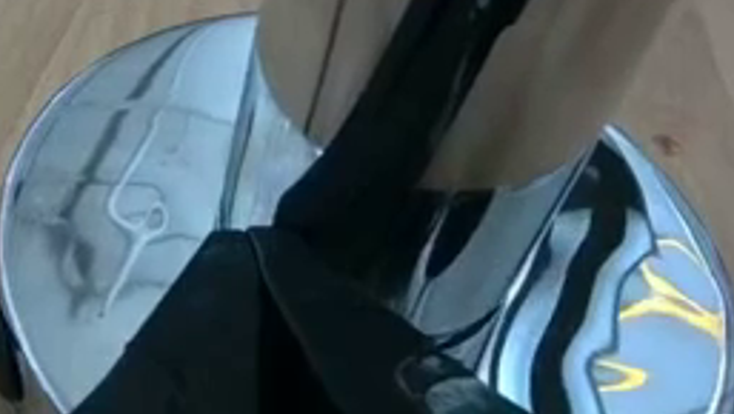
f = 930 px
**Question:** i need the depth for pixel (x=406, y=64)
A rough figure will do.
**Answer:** ~4in

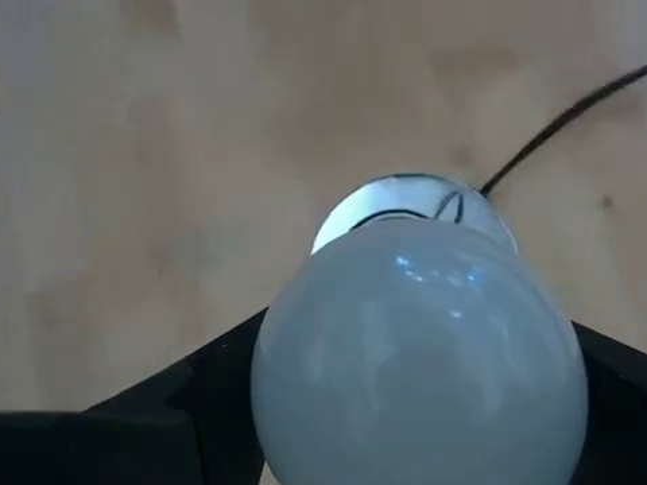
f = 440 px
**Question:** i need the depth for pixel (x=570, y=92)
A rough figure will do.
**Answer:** ~8in

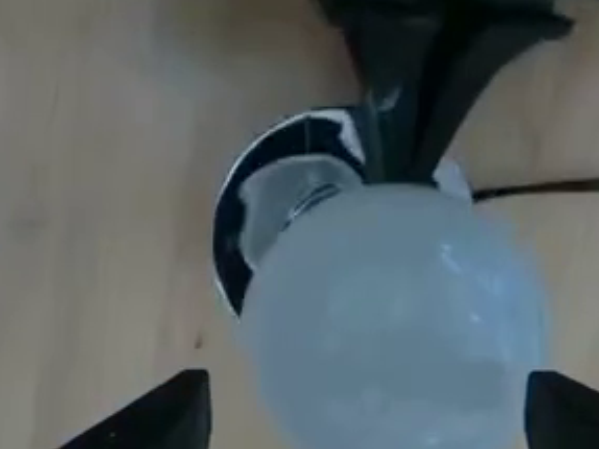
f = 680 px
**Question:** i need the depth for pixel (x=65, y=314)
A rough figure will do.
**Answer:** ~10in

